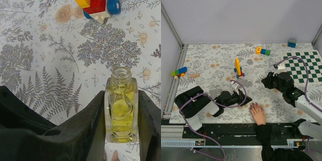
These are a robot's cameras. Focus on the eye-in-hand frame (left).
**Is the distance from the camera to the open yellow bottle seen at (121, 78) smaller than the distance from the camera to the spot at (76, 39)? Yes or no?**
yes

**How far into the scene is the spot at (31, 88), counting from the camera in mm? Answer in a sentence.**
That's 416 millimeters.

**Tell me how far it is between the spot at (115, 131) and the open yellow bottle seen at (121, 78). (Unit: mm) Tell me briefly.**
approx 34 millimeters

